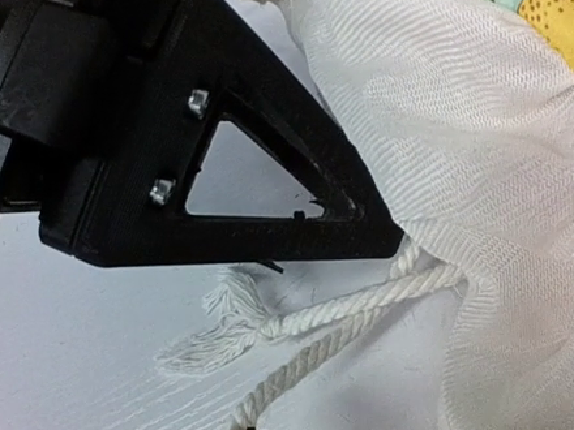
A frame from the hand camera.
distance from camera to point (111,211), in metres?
0.087 metres
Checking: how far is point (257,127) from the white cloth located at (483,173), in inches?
2.3 inches
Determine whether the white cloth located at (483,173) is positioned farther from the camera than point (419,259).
No
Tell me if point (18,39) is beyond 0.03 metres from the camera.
Yes
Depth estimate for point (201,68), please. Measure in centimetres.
9.1 centimetres
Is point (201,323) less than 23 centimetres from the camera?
Yes
